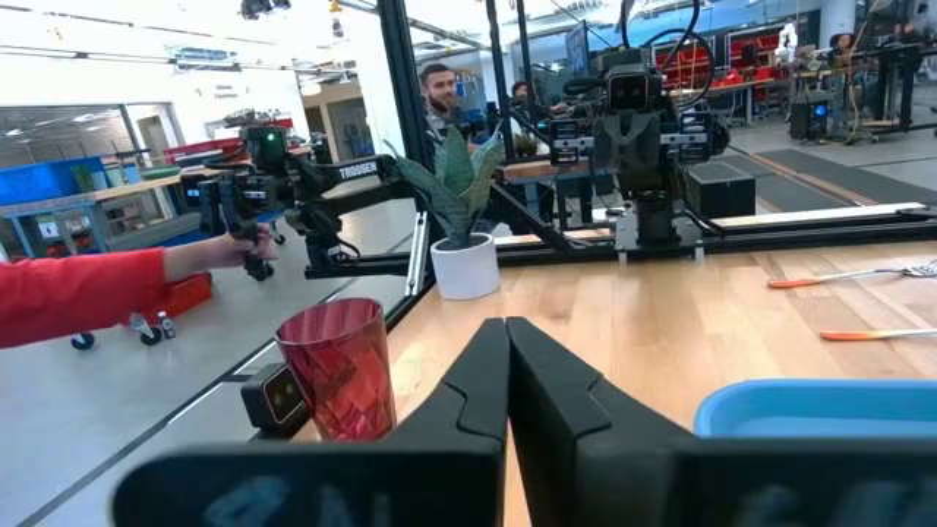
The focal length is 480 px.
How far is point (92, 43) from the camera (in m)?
4.788
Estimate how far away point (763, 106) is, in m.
5.476
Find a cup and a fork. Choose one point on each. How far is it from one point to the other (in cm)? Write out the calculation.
Cup: at (356, 397), depth ~ 38.0 cm
Fork: at (923, 271), depth ~ 53.4 cm
Gap in the image plane ~ 61.5 cm
Depth gap = 53.4 - 38.0 = 15.4 cm
Distance = sqrt(gap in the image plane**2 + depth gap**2) = sqrt(61.5**2 + 15.4**2) = 63.4 cm
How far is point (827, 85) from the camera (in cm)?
522.1
